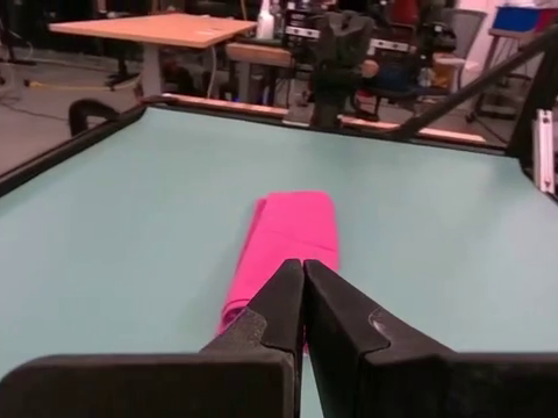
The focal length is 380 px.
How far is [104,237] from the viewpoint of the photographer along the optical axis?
376 millimetres

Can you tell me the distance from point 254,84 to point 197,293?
7.474ft

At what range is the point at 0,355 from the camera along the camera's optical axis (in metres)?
0.24

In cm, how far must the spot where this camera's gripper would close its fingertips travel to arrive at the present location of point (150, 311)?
22.0

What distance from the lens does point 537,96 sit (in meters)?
0.71

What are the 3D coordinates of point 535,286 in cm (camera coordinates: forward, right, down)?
(38.1, 25.7, 7.8)

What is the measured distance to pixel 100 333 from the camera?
26.5 centimetres

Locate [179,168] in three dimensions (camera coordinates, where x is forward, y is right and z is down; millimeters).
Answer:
(548, -146, -59)

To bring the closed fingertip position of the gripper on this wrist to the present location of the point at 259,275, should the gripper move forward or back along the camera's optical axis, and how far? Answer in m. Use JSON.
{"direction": "forward", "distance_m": 0.196}

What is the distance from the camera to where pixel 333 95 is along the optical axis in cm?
70.8

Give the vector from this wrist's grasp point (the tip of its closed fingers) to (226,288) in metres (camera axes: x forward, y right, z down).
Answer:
(0.218, -0.053, 0.050)

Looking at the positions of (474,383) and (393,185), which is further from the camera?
(393,185)

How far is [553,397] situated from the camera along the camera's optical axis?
0.04m

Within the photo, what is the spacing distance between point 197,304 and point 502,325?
0.844 ft

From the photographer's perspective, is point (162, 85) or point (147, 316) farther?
point (162, 85)

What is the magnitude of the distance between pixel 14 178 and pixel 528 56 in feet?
2.75

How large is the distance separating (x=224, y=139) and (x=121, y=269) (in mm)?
388

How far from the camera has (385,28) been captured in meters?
0.58

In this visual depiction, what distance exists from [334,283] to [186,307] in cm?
24.0

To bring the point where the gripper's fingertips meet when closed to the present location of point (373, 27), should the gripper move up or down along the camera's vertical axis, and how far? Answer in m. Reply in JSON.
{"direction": "up", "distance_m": 0.288}

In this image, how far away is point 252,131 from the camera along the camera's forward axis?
730 mm

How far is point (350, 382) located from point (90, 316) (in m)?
0.27

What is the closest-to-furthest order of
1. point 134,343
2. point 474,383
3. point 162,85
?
point 474,383
point 134,343
point 162,85

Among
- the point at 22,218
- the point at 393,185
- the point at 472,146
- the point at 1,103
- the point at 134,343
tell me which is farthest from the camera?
the point at 1,103

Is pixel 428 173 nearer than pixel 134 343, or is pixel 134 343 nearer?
pixel 134 343

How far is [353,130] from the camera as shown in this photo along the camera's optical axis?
0.76 m

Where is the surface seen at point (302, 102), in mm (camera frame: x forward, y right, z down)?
(726, 45, -204)
